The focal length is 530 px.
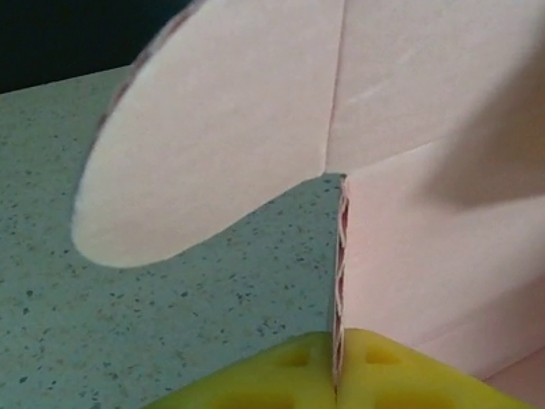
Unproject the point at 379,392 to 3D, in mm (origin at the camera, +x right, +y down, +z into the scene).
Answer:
(14, 25, 71)

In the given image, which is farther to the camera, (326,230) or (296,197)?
(296,197)

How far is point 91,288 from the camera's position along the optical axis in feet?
0.91

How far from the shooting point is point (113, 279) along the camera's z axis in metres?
0.28

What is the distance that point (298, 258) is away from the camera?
0.28 metres

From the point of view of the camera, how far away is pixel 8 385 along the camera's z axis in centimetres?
24.0

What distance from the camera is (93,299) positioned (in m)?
0.27

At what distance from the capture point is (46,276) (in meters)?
0.29

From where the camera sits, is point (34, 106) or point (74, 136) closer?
point (74, 136)

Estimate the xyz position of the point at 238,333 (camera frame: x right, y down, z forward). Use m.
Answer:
(-0.015, 0.057, 0.244)

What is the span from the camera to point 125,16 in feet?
1.57

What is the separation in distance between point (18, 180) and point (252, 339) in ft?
0.71

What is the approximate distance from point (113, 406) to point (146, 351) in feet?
0.09

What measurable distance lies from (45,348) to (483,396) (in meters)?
0.23

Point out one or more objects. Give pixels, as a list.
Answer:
- box (504, 46)

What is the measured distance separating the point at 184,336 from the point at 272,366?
175mm

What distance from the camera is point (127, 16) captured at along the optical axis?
480 millimetres

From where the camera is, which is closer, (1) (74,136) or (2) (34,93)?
(1) (74,136)
